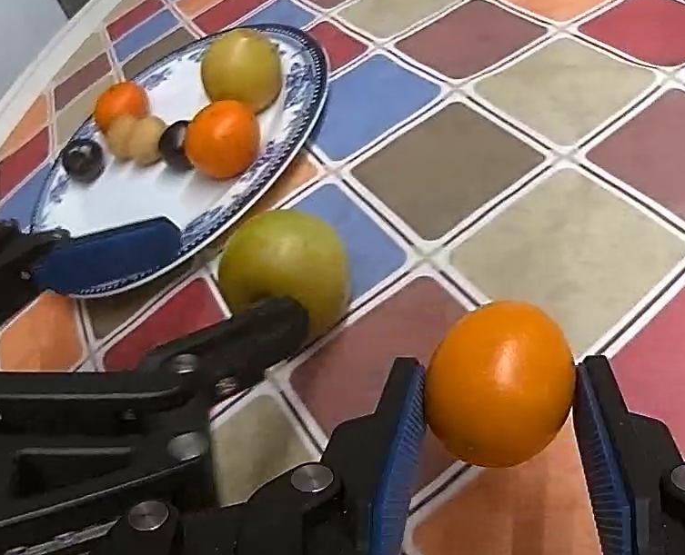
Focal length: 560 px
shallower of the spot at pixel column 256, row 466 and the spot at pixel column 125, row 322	spot at pixel column 256, row 466
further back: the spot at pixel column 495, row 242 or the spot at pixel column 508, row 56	spot at pixel column 508, row 56
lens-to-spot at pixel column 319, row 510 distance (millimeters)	81
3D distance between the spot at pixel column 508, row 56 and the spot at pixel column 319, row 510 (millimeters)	263
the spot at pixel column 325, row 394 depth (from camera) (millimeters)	203
